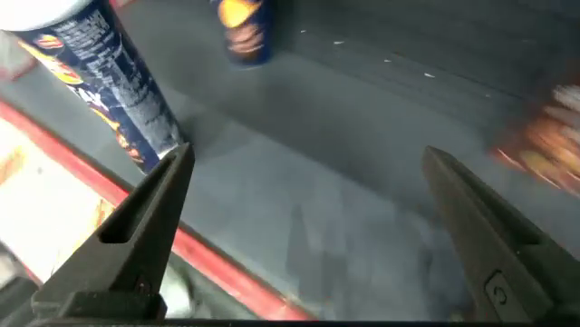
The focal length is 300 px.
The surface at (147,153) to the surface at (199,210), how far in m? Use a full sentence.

A straight line from the surface at (147,153) to the surface at (199,210) would be 0.081 meters long.

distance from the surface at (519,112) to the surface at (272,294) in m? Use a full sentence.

From the surface at (519,112) to the surface at (272,294) it is 0.341 meters.

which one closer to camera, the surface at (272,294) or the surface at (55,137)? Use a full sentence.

Between the surface at (272,294) and the surface at (55,137), the one more in the foreground is the surface at (272,294).

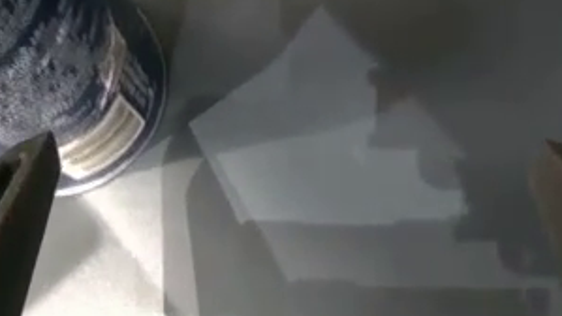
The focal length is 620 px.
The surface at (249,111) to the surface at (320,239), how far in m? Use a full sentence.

A straight line from the surface at (249,111) to the surface at (320,239) would be 0.049 meters long.

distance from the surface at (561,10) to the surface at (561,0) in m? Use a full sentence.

From the surface at (561,10) to the surface at (561,0) it is 0.003 meters.

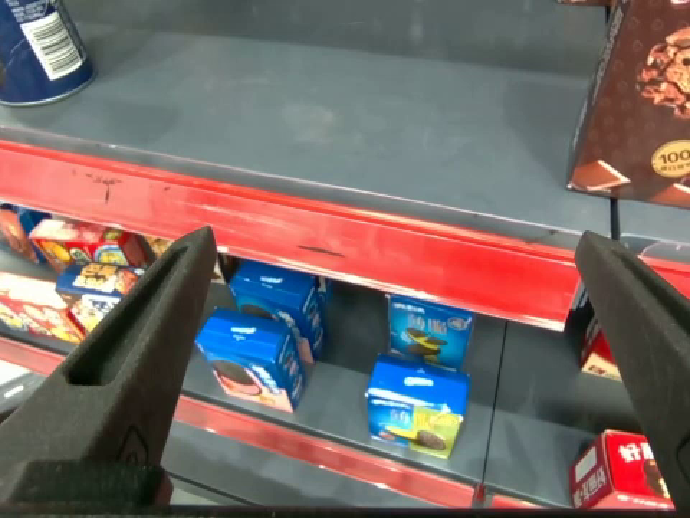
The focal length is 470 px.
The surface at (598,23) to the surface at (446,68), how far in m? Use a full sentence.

A straight line from the surface at (598,23) to the surface at (446,68) would be 0.136 meters long.

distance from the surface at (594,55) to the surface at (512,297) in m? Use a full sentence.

From the surface at (594,55) to the surface at (512,297) it is 0.203 meters.

